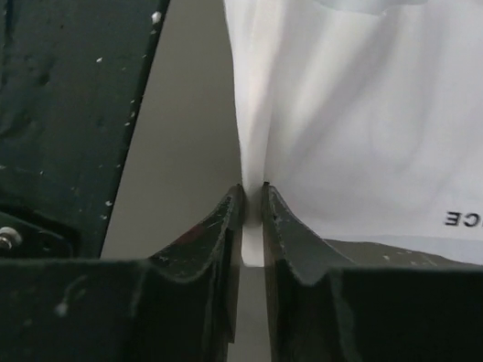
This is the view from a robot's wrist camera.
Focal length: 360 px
> How far must the arm move sideways so the gripper is aligned with the white cloth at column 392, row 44, in centimetres? Answer in JSON. Use signs: + is left.
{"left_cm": -5.4}
> Forward distance along the approach axis, fingertips to the white cloth, in centimetres? Answer in JSON.
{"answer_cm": 3.8}
